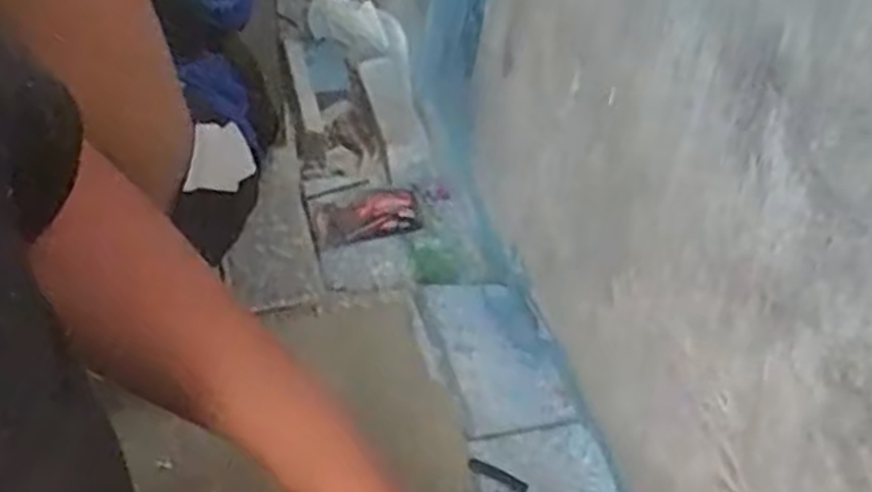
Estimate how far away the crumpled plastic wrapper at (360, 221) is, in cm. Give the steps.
Opposite edges: (314, 225), (417, 205)
Actual size ~ 13.5 cm
Size in pixels = sqrt((417 - 314)**2 + (225 - 205)**2) = 105 px
Focal length ~ 890 px
Depth = focal length * actual size / size in pixels = 890 * 13.5 / 105 = 114.4 cm
